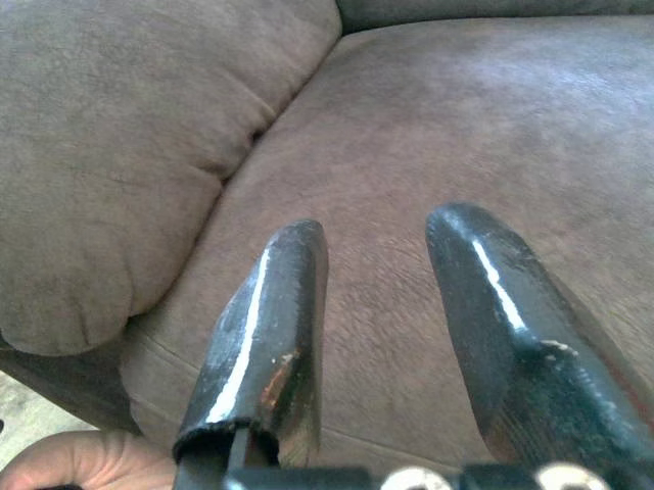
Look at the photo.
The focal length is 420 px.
Depth to point (20,130), please. Round it.
20 cm

Guess how far point (196,225) is from the lens. Round it.
27 cm

Does point (221,80) lie beyond 20 cm of the camera?
Yes

Between point (80,98) and point (85,16), which is further from where the shot was taken?
Point (85,16)

Guess how far point (540,42) is from the lens. Round it.
38 cm

Along the viewing direction, how far away is point (418,189)? Round it.
26 cm

Distance, point (221,80) to point (196,225)? Round it.
12 cm

